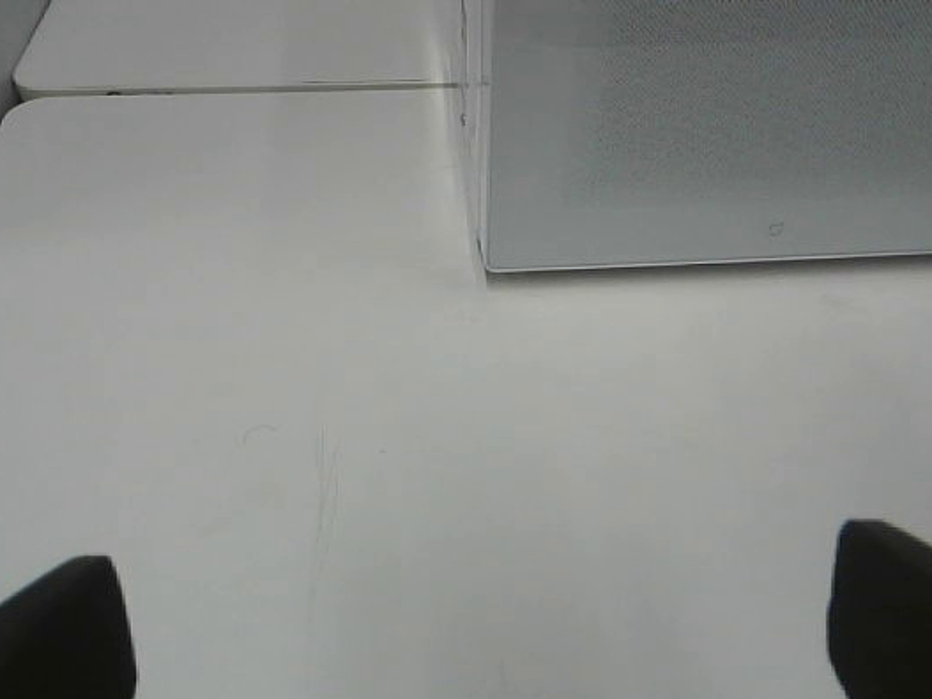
the microwave at (637, 131) side-to-side offset from the gripper axis: Right: 0.089 metres
remaining fingertip advance to the microwave at (637, 131): 0.387 metres
